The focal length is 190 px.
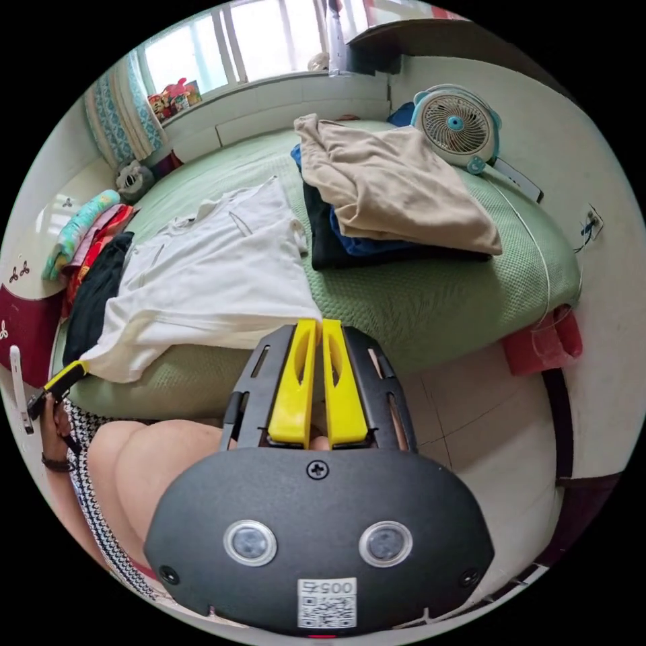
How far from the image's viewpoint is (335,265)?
23.9 cm

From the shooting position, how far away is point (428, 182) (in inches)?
7.72

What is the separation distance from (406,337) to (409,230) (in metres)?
0.139

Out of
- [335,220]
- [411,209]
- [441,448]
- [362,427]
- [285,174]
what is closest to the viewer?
[362,427]

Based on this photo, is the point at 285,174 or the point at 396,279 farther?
the point at 285,174

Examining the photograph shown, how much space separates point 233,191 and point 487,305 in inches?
26.53

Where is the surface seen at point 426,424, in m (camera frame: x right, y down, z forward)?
(0.406, 0.379, 0.629)

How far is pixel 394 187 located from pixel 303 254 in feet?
0.547

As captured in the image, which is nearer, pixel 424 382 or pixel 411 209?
pixel 411 209

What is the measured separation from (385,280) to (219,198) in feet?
1.752

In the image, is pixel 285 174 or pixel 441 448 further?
pixel 441 448

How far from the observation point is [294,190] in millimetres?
373

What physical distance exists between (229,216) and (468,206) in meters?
0.483

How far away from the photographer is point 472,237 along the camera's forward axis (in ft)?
0.624

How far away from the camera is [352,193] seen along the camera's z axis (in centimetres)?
16.3

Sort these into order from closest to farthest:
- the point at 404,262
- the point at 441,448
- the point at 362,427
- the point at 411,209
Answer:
1. the point at 362,427
2. the point at 411,209
3. the point at 404,262
4. the point at 441,448

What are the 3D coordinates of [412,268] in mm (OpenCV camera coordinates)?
(130, -90, 254)

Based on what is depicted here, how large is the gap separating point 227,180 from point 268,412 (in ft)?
2.523

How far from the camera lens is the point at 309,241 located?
298mm

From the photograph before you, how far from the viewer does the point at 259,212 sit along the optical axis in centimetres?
35.2

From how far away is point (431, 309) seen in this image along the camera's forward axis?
0.796ft

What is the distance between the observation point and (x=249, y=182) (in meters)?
0.440

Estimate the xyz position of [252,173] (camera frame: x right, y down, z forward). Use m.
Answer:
(-0.245, -0.521, 0.476)
